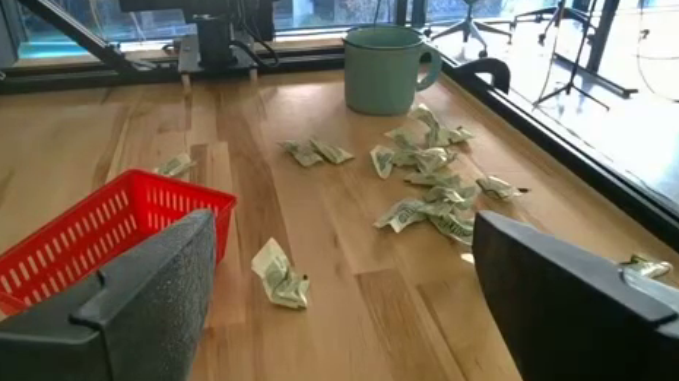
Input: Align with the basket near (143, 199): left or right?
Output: Left.
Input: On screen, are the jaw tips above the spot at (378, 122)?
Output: No.
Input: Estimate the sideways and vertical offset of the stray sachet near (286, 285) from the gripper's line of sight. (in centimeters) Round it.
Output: Left 2 cm, then down 18 cm.
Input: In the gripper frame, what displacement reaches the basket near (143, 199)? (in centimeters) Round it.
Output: Left 15 cm, then down 13 cm, then forward 28 cm.
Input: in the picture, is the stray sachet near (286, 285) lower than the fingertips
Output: Yes.
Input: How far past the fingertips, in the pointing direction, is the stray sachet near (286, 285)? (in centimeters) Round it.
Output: 22 cm.
